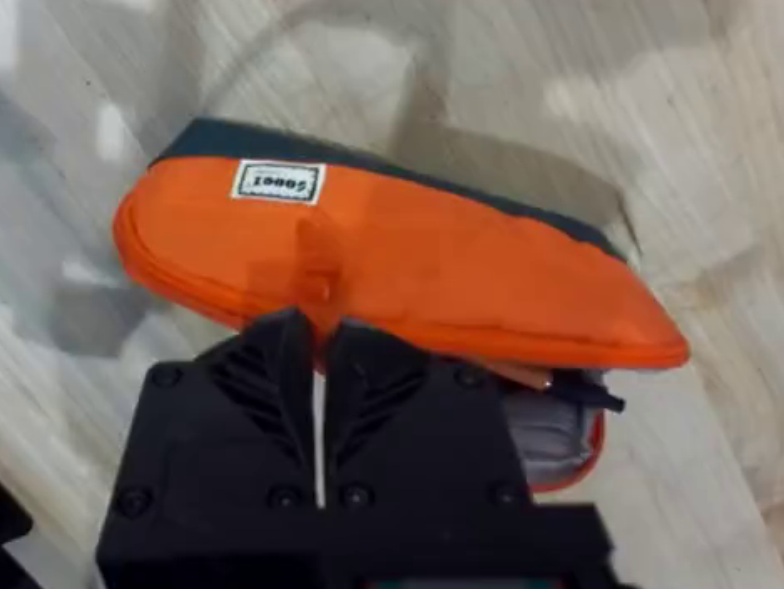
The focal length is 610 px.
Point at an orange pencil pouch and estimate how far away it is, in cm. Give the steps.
Location: (407, 270)
Endpoints: (126, 196), (684, 336)
Span in the image = √((684 - 126)² + (336 - 196)²) = 575 px
True span ≈ 22.5 cm
Distance = focal length × true span / span in the image = 610 × 22.5 / 575 = 23.9 cm
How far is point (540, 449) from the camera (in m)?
0.264
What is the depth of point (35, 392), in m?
0.371
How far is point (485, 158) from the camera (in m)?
0.278
